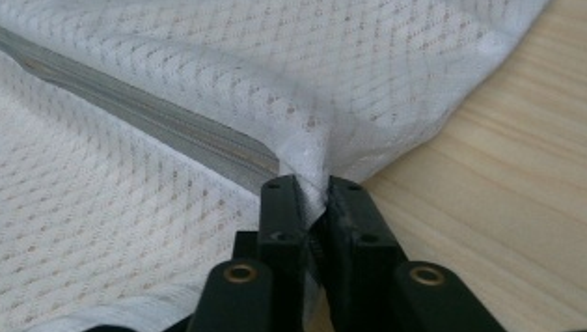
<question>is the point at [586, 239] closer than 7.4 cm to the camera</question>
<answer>No.</answer>
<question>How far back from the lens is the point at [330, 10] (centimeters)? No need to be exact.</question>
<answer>That's 18 cm.</answer>
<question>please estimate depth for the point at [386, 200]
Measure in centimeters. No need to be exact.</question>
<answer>The point at [386, 200] sits about 13 cm away.</answer>
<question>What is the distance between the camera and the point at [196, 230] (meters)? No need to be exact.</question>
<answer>0.11 m.</answer>
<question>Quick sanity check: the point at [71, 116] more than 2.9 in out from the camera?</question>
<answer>Yes.</answer>
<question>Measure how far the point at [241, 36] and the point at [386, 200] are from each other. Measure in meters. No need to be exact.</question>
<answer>0.09 m or so.</answer>
